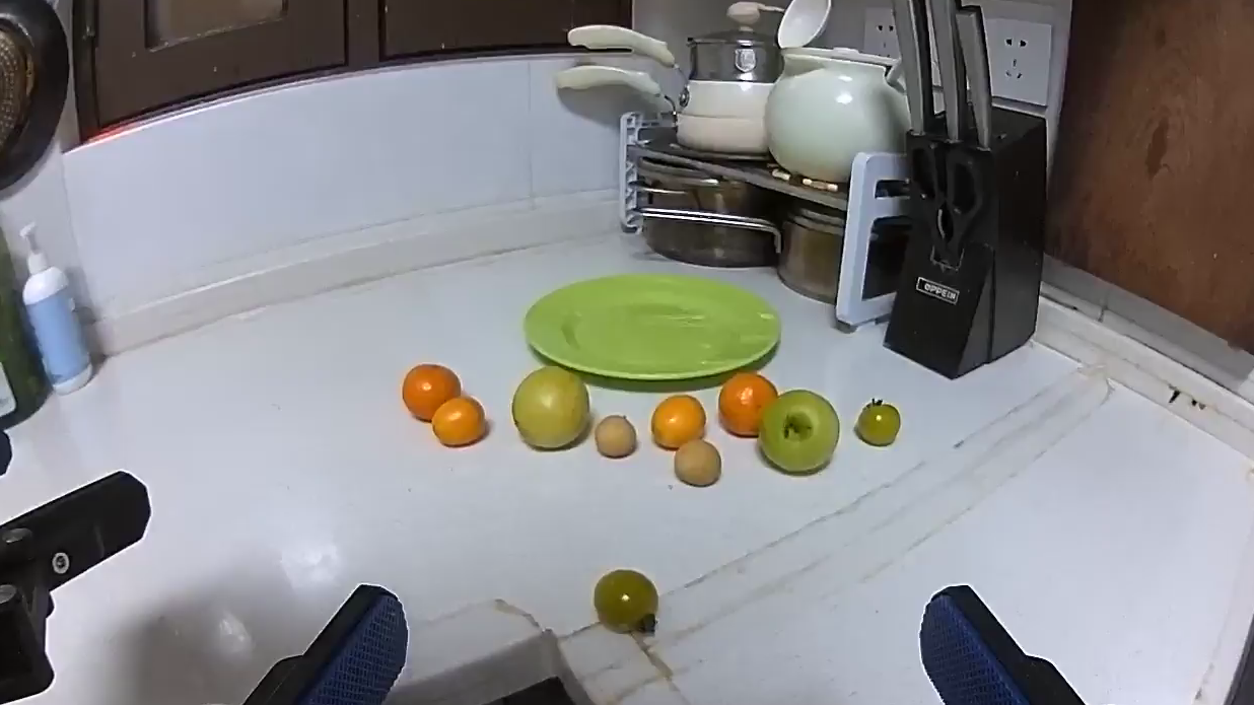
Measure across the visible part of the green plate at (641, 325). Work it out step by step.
True size ≈ 21.9 cm
Opposite edges: (525, 328), (779, 328)
Size in the image = 779 - 525 = 254 px
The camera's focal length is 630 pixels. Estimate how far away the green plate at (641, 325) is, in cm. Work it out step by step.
Distance = focal length · true size / size in the image = 630 · 21.9 / 254 = 54.3 cm
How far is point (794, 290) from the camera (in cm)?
66.9
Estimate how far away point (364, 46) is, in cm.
61.9
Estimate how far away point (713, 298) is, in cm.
60.4
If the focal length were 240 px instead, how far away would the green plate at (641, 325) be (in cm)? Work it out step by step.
Distance = focal length · true size / size in the image = 240 · 21.9 / 254 = 20.7 cm
